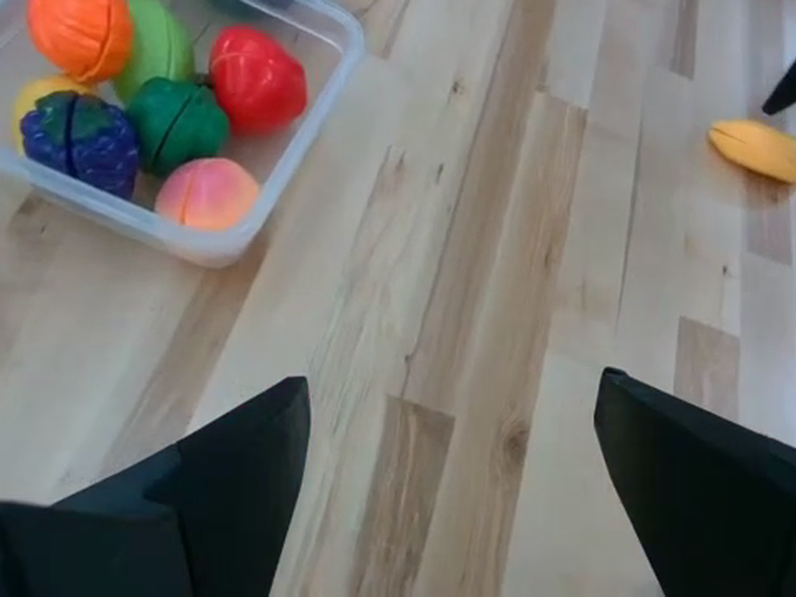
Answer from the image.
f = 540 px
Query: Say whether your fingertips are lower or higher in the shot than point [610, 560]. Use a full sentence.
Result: In the shot, the fingertips appear higher than point [610, 560].
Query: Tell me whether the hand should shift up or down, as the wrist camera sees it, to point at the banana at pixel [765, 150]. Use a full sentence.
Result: Judging by the wrist camera, the tool tip reaches alignment with the banana at pixel [765, 150] by moving up.
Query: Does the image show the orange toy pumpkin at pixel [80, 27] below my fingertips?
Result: No.
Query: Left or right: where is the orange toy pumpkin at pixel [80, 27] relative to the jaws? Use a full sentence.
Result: Aligning the TCP with the orange toy pumpkin at pixel [80, 27] requires a shift to the left.
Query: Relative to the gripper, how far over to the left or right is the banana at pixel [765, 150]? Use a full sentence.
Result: The side offset from the fingertips to the banana at pixel [765, 150] works out to 0.264 m to the right.
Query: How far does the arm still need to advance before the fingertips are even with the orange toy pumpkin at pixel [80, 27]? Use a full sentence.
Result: Only counting the approach direction, the orange toy pumpkin at pixel [80, 27] is forward of the fingertip plane by 0.189 m.
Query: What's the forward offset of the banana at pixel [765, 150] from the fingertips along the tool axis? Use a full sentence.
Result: The approach depth from the fingertips to the banana at pixel [765, 150] is about 0.320 m.
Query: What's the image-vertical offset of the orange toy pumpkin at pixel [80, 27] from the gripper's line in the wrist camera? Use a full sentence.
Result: Viewed through the wrist-mounted camera, the orange toy pumpkin at pixel [80, 27] is displaced vertically from the gripper's boresight by 0.093 m up.
